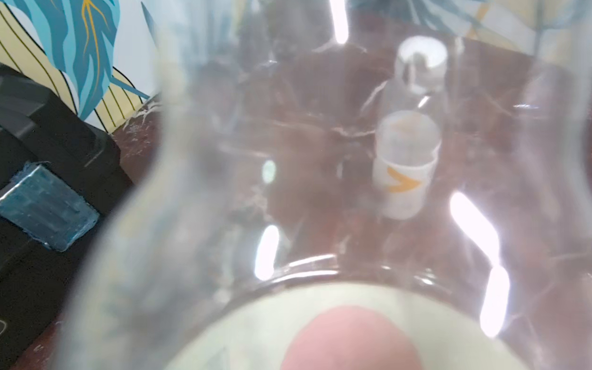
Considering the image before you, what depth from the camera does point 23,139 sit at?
296 mm

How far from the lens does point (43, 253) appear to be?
332mm

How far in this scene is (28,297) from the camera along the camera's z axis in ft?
1.112

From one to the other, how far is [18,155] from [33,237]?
6.7cm

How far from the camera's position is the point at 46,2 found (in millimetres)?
478

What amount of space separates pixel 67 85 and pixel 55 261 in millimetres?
276

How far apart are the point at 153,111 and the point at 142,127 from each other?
35 mm

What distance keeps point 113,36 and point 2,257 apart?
0.362 meters

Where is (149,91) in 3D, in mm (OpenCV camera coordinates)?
(-246, -148, 619)

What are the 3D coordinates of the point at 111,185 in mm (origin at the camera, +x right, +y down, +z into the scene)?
(-189, 3, 369)

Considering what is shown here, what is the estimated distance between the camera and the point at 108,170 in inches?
14.04

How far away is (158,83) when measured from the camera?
2.035 feet

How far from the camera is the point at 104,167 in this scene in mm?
353

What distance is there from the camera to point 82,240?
36.0 cm

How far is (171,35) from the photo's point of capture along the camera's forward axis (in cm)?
58.4

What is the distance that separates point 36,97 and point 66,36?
0.797ft

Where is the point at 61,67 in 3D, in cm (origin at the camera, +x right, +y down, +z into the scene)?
(-31.3, -14.6, 50.8)
